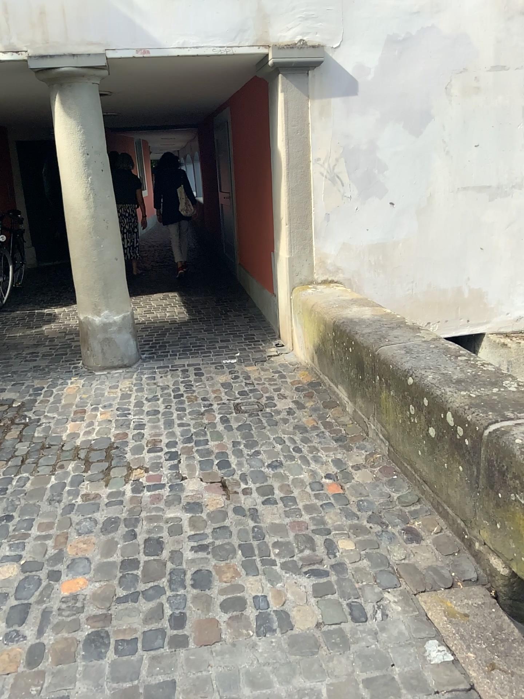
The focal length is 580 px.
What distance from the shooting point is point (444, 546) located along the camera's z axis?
240cm

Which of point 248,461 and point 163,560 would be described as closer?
point 163,560

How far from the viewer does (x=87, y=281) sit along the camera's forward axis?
4473mm

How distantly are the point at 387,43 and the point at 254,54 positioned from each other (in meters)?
1.00

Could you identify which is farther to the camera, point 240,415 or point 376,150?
point 376,150

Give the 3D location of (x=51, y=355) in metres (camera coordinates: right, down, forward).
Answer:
(-1.75, 0.11, 4.88)

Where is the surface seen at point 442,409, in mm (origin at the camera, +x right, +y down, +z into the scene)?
(760, 284, 2436)

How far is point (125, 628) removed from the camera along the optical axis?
201cm

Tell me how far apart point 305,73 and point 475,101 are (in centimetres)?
135

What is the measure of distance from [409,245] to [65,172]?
272cm

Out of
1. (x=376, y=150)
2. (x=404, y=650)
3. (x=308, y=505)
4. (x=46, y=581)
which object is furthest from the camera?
(x=376, y=150)

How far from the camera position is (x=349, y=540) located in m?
2.45

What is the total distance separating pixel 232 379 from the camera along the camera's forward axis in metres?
4.27

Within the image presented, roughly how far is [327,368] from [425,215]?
66.5 inches

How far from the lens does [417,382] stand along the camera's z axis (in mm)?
2639

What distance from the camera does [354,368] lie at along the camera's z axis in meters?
3.42

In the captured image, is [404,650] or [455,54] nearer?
[404,650]

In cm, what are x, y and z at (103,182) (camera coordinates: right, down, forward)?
(-115, -116, 425)

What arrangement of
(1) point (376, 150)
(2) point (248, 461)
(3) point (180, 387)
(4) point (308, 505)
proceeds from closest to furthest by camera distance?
(4) point (308, 505), (2) point (248, 461), (3) point (180, 387), (1) point (376, 150)

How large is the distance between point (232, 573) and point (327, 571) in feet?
1.23

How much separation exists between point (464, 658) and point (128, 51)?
3.97m

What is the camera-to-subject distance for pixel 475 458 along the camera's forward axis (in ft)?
7.22

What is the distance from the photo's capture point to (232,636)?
77.9 inches
